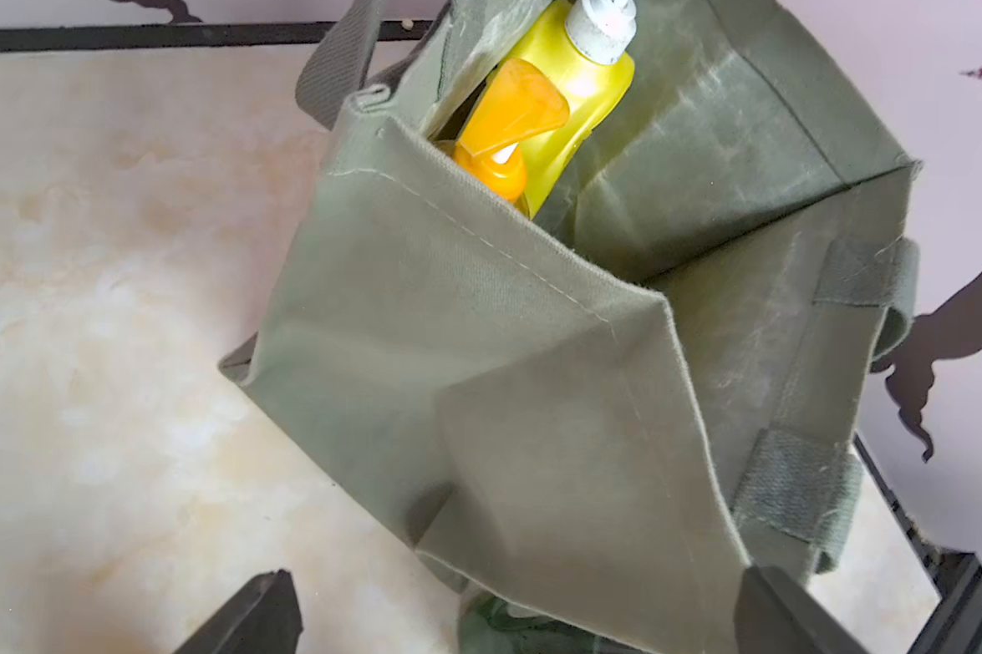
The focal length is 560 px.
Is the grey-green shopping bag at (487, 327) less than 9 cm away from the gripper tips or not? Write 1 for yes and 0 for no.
0
